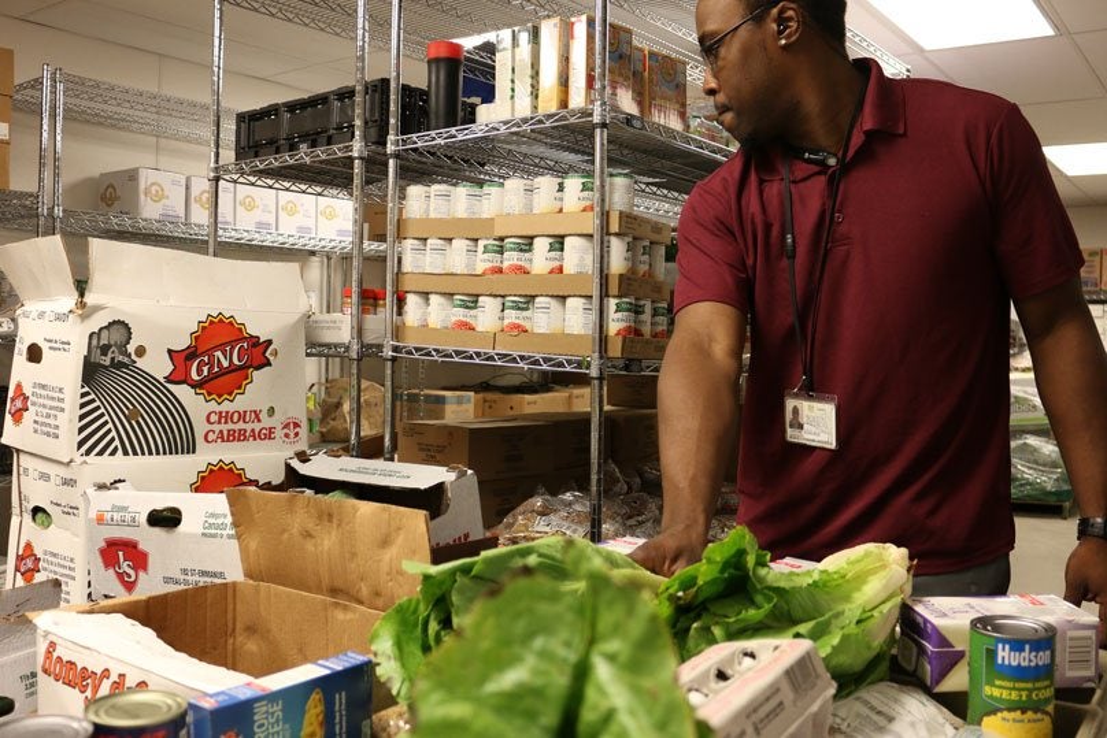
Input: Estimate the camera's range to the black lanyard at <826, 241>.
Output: 2.12 m or so.
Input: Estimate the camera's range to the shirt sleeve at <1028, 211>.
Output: 2.08 m or so.
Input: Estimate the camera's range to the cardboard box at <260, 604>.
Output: 1.83 m or so.
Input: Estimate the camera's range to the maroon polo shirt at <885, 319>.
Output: 2.08 m or so.
